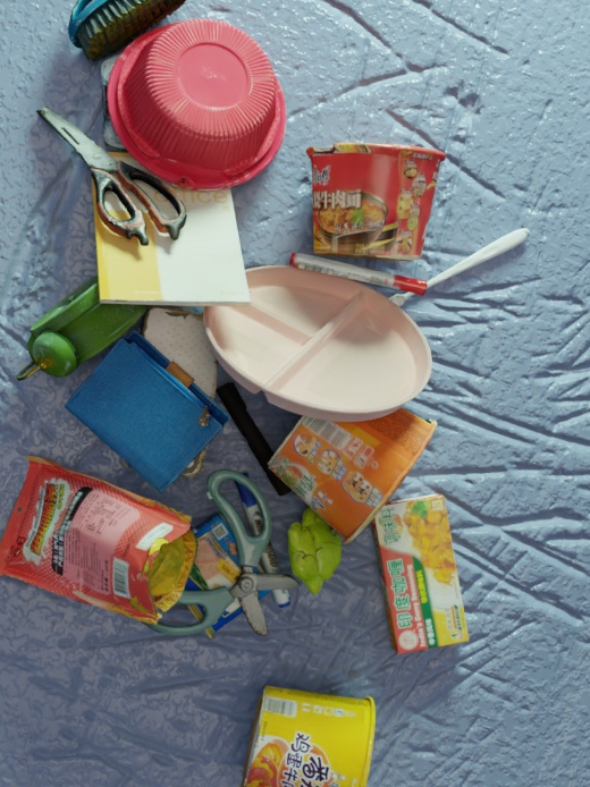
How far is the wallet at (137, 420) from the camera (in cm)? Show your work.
Opposite edges: (98, 363), (200, 454)
True span ≈ 13.4 cm
Span in the image = √((200 − 98)² + (454 − 363)²) = 137 px
Focal length ≈ 1040 px
Depth = focal length × true span / span in the image = 1040 × 13.4 / 137 = 101.7 cm
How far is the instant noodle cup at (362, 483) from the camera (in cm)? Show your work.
Opposite edges: (435, 421), (345, 543)
True span ≈ 15.1 cm
Span in the image = √((435 − 345)² + (543 − 421)²) = 152 px
Depth = focal length × true span / span in the image = 1040 × 15.1 / 152 = 103.3 cm
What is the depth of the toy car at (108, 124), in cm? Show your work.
Opposite edges: (108, 56), (114, 151)
True span ≈ 9.9 cm
Span in the image = √((114 − 108)² + (151 − 56)²) = 95 px
Depth = focal length × true span / span in the image = 1040 × 9.9 / 95 = 108.4 cm
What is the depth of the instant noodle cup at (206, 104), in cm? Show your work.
Opposite edges: (106, 104), (284, 104)
True span ≈ 18.1 cm
Span in the image = 284 − 106 = 178 px
Depth = focal length × true span / span in the image = 1040 × 18.1 / 178 = 105.8 cm
